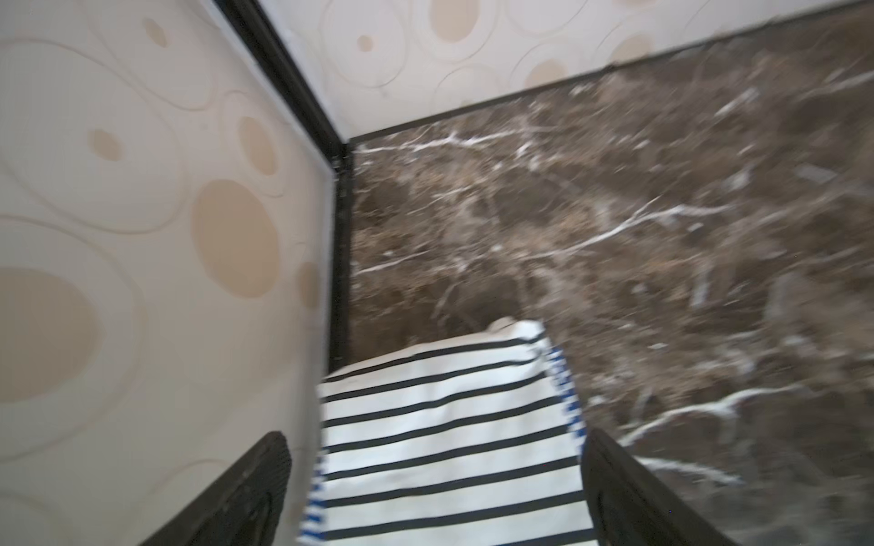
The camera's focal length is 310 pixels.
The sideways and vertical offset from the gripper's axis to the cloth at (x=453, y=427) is 0.016 meters right and 0.117 meters down.
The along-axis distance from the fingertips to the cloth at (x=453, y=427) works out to 0.097 meters.
